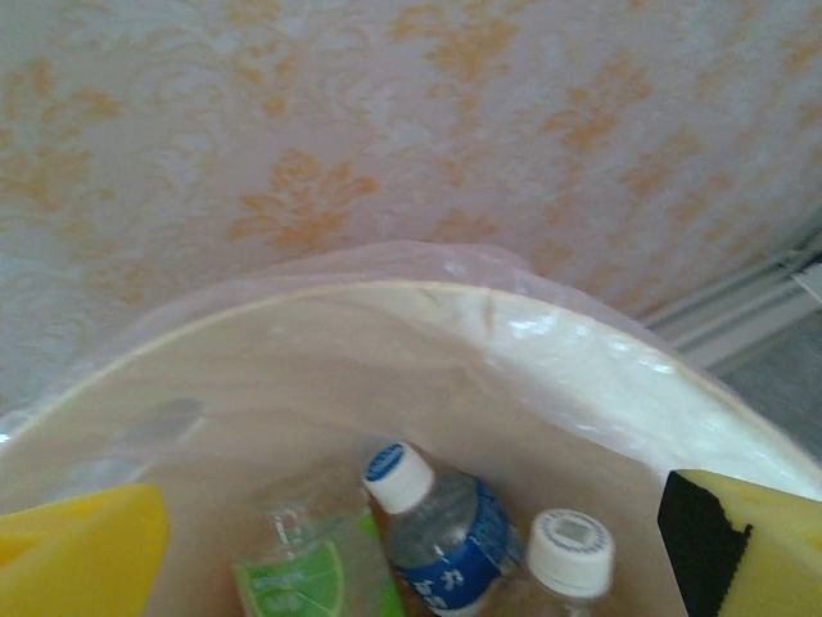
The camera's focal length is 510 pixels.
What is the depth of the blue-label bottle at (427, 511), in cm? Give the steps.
Real span ≈ 8.4 cm
Edge pixels: (377, 453), (492, 586)
Span in the image = √((492 - 377)² + (586 - 453)²) = 176 px
Distance = focal length · real span / span in the image = 510 · 8.4 / 176 = 24.3 cm
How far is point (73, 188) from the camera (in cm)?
14.6
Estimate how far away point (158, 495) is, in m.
0.09
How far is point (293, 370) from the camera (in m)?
0.18
